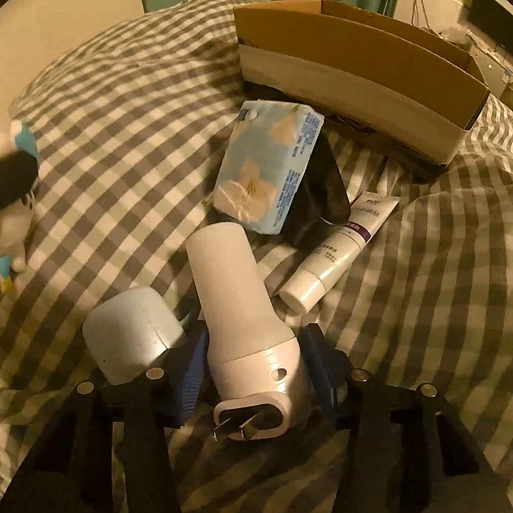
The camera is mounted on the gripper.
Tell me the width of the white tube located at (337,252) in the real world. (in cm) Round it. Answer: 2 centimetres
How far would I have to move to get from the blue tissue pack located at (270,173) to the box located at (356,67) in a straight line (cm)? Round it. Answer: 12 centimetres
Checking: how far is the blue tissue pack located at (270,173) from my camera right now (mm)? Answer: 117 millimetres
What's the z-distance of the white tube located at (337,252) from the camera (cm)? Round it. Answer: 13 centimetres
